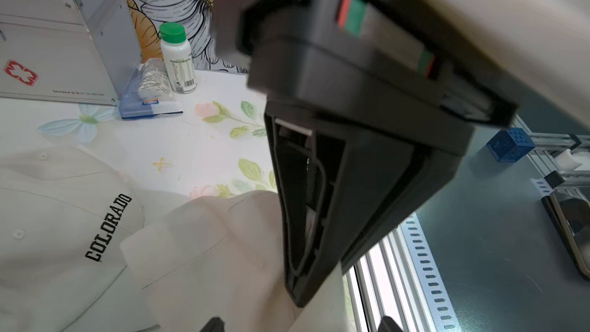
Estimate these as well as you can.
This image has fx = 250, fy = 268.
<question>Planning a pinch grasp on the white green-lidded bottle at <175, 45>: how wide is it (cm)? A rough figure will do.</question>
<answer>About 5 cm</answer>
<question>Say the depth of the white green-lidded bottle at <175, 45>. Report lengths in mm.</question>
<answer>About 429 mm</answer>
